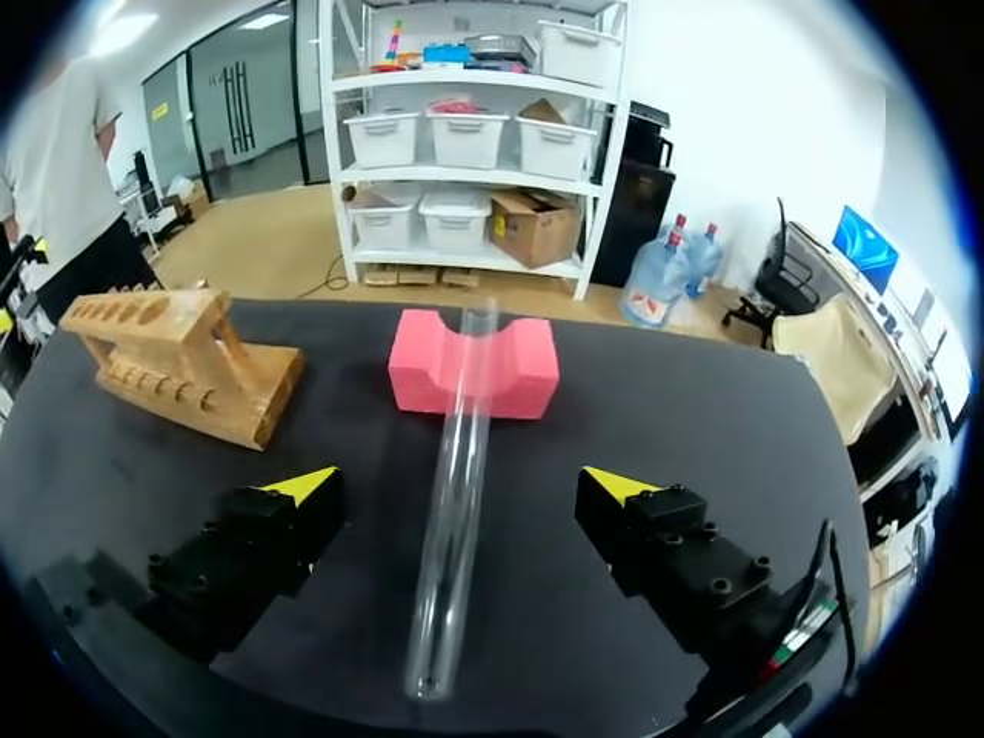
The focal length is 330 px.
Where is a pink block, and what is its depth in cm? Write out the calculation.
Position in the image: (515, 371)
Endpoints: (390, 359), (558, 372)
Apparent size = sqrt((558 - 390)^2 + (372 - 359)^2) = 169 px
Real size: about 8.2 cm
Depth = focal length * real size / apparent size = 330 * 8.2 / 169 = 16.0 cm
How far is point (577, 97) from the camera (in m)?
1.15
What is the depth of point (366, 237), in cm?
138.6
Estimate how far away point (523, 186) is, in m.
1.38
